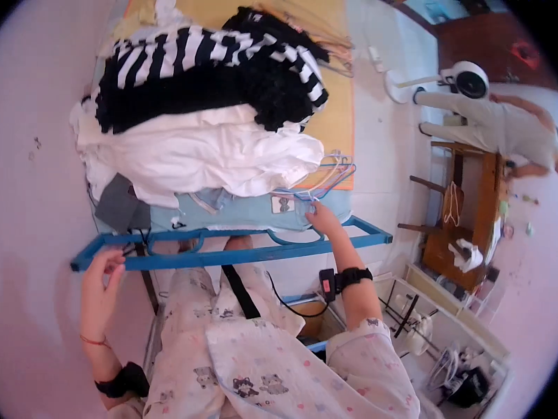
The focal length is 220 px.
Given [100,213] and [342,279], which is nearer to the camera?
[342,279]

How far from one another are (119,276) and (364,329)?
389mm

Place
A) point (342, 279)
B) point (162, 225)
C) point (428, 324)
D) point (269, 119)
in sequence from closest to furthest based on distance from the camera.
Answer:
1. point (342, 279)
2. point (269, 119)
3. point (162, 225)
4. point (428, 324)

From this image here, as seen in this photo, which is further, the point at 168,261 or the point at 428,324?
the point at 428,324

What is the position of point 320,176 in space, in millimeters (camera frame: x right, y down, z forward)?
(169, -135, 859)

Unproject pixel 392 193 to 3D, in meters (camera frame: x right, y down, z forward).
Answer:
(1.042, -0.154, 1.760)

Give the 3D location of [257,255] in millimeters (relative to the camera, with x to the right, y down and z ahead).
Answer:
(-61, 134, 614)

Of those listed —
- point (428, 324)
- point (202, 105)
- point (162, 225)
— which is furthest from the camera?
point (428, 324)

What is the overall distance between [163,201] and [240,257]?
1.097ft

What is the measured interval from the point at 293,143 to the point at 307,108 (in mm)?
136

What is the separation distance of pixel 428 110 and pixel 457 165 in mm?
800

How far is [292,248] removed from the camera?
2.179ft

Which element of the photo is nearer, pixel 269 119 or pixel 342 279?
pixel 342 279

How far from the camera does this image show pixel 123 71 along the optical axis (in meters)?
0.38

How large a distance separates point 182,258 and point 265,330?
1.120ft

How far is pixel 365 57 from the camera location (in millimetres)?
1268

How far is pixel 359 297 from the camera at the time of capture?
36.3 cm

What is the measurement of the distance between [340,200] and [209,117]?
0.60 m

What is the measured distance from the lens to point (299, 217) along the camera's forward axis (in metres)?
0.82

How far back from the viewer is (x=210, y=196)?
0.70m

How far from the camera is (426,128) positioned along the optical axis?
1.66 m

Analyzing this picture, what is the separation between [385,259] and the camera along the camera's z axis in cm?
194.3

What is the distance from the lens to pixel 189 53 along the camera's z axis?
1.234 feet
